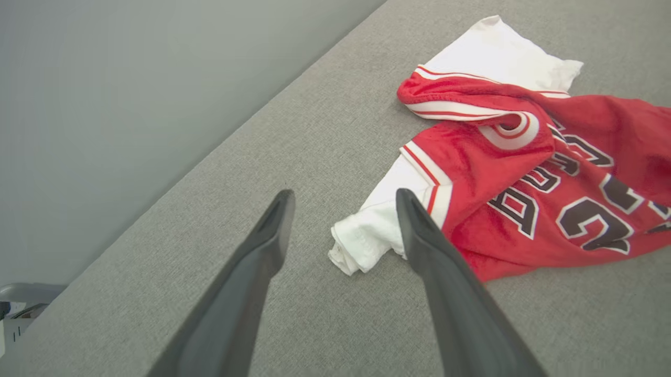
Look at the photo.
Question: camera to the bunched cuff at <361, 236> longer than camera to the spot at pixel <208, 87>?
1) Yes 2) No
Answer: 2) No

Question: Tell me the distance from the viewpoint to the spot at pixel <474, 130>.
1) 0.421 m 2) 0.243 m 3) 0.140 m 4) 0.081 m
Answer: 2) 0.243 m

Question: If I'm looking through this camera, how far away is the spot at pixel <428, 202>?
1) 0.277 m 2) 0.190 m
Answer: 2) 0.190 m

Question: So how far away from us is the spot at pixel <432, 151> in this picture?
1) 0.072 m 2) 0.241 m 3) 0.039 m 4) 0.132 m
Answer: 2) 0.241 m

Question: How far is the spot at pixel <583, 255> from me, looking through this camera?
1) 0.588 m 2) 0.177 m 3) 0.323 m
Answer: 2) 0.177 m

